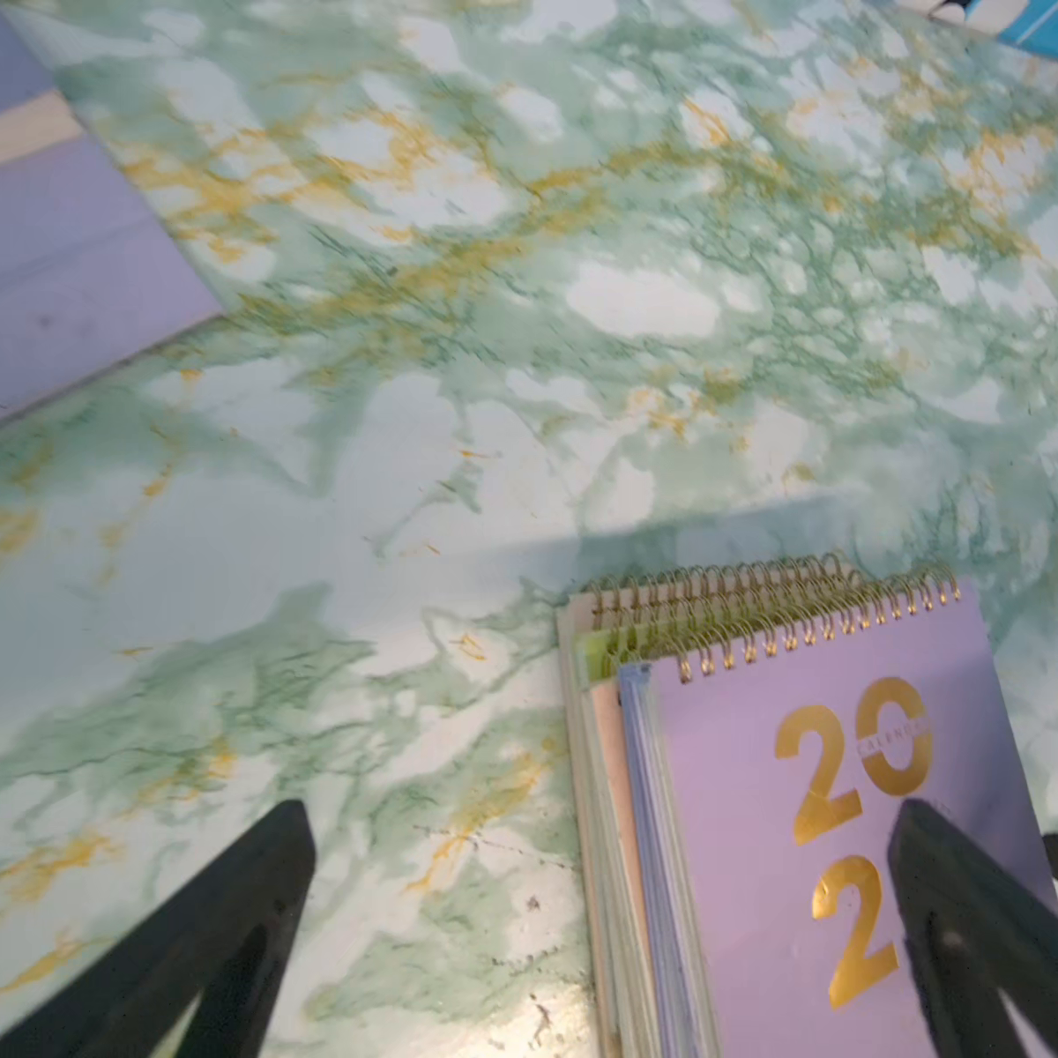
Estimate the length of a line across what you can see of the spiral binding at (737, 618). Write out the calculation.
Physical span ≈ 14.0 cm
Edge pixels: (612, 636), (959, 587)
Apparent span = √((959 − 612)² + (636 − 587)²) = 350 px
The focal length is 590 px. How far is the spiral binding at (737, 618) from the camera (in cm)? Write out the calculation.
Distance = focal length × physical span ÷ apparent span = 590 × 14.0 ÷ 350 = 23.6 cm
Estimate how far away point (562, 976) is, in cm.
21.0
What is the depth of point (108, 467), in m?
0.197
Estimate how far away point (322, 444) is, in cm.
22.4
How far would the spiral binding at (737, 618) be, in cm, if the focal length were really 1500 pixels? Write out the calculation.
Distance = focal length × physical span ÷ apparent span = 1500 × 14.0 ÷ 350 = 60.0 cm
